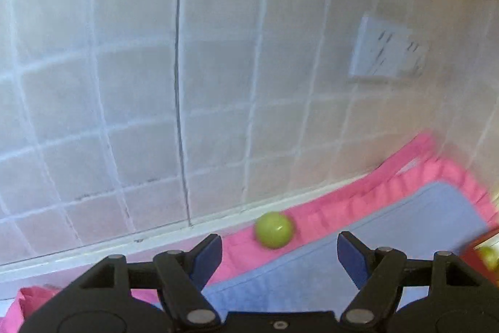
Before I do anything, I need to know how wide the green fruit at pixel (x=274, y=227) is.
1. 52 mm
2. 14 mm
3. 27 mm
1
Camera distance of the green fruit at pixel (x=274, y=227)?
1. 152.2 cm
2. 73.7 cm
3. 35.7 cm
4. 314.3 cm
3
